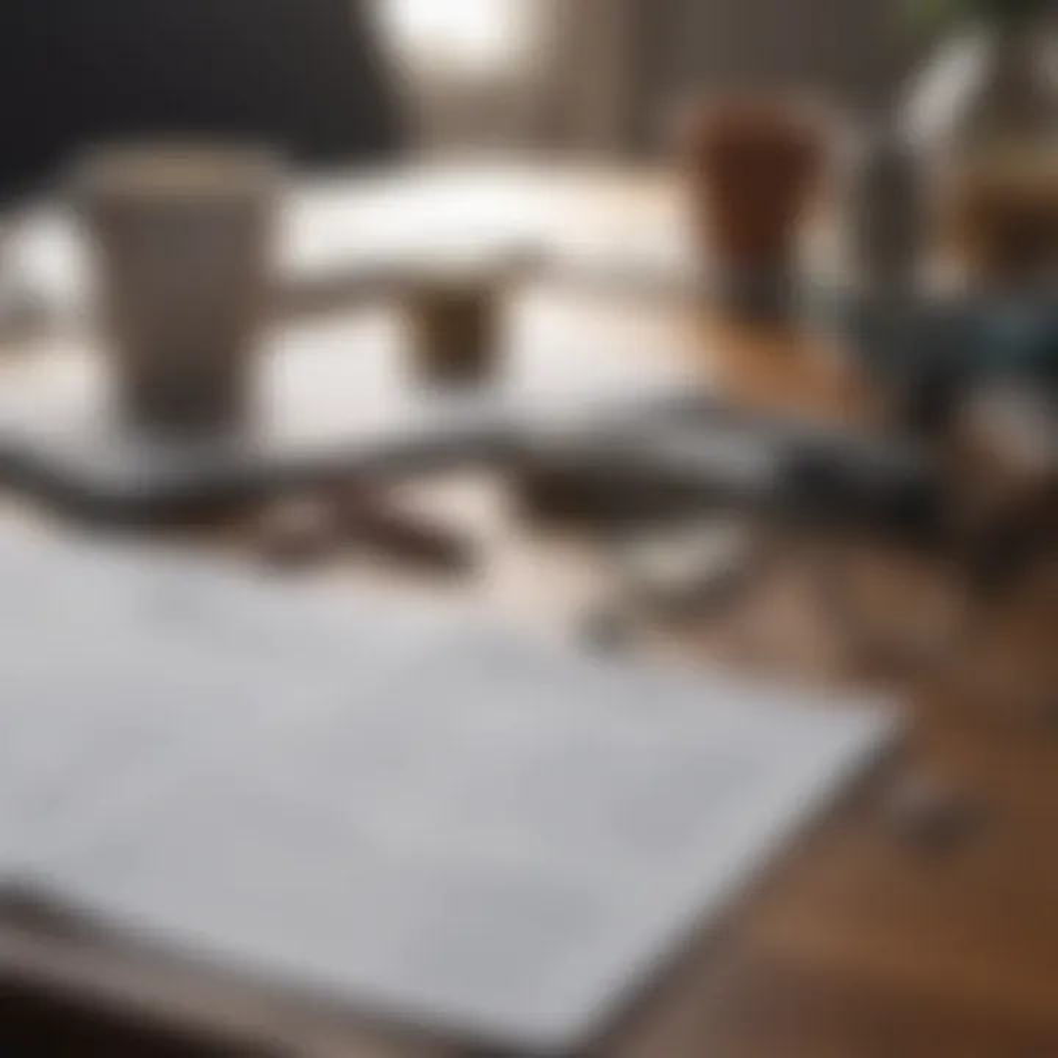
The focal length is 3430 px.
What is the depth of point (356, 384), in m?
1.32
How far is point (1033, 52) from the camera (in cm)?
149.4
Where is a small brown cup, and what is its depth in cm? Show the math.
Location: (181, 276)
Endpoints: (172, 144), (190, 429)
Size in pixels = √((190 − 172)² + (429 − 144)²) = 286 px
True size ≈ 10.5 cm
Distance from the camera = focal length × true size ÷ size in pixels = 3430 × 10.5 ÷ 286 = 125.9 cm
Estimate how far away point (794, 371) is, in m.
1.38
